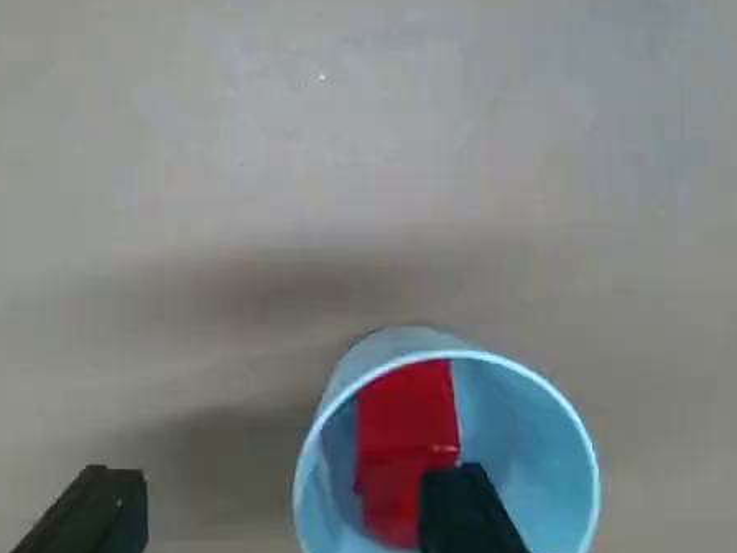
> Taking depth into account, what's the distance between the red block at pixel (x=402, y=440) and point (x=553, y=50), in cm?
14.7
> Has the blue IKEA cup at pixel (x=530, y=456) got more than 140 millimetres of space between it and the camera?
Yes
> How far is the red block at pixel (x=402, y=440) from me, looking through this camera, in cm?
19.0
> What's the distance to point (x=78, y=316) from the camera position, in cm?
22.7
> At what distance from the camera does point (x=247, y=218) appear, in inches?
9.0
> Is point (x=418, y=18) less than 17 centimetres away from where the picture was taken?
No
